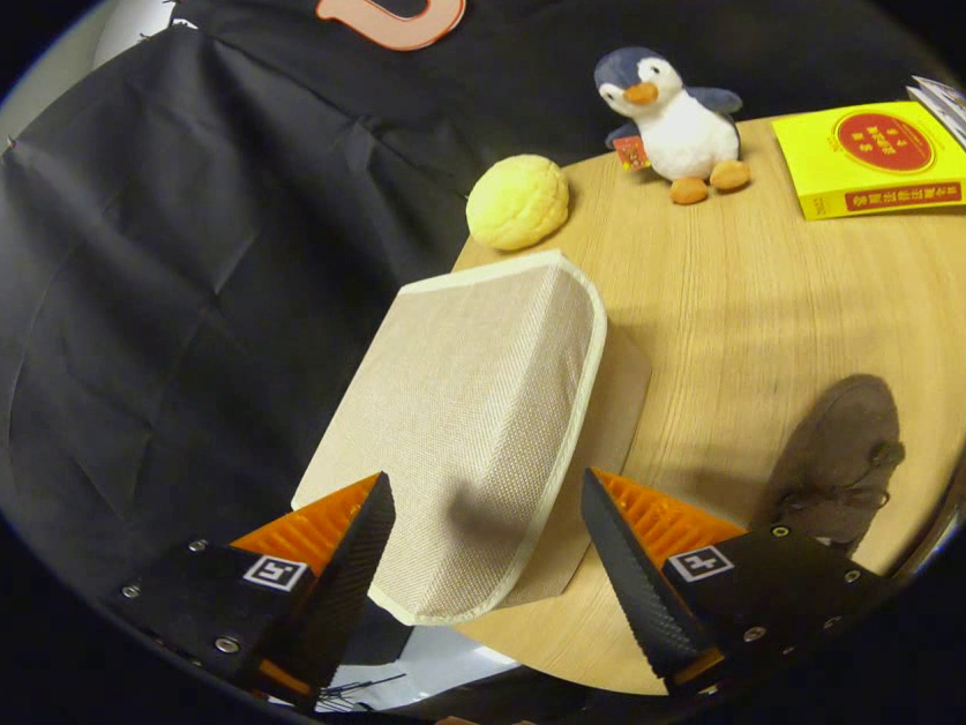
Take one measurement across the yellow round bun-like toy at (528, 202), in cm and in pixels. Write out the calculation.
True span ≈ 14.5 cm
Endpoints: (467, 202), (567, 202)
Span in pixels = 567 - 467 = 100 px
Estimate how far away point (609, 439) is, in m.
0.268
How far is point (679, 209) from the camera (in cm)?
41.5
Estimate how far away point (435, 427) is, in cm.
21.3
